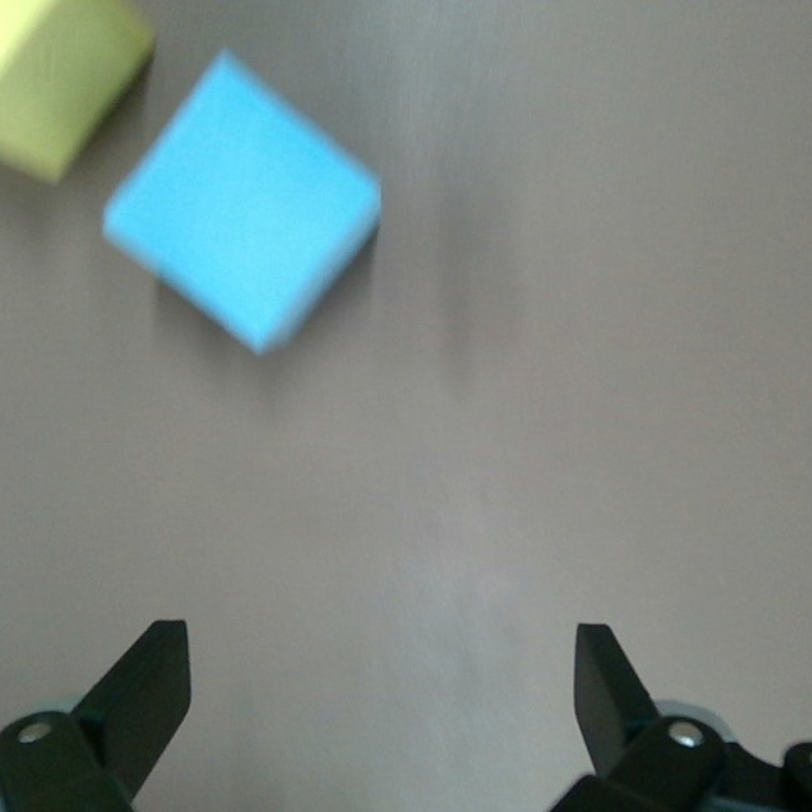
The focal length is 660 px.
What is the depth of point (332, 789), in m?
0.292
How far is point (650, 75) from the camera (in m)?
0.254
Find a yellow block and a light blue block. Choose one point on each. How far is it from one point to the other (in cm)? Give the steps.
Yellow block: at (17, 80), depth ≈ 19.3 cm
Light blue block: at (246, 210), depth ≈ 19.6 cm
Gap across the image ≈ 7.8 cm
Depth gap = 19.6 - 19.3 = 0.3 cm
Distance = √(gap across the image² + depth gap²) = √(7.8² + 0.3²) = 7.8 cm
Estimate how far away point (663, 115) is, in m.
0.257
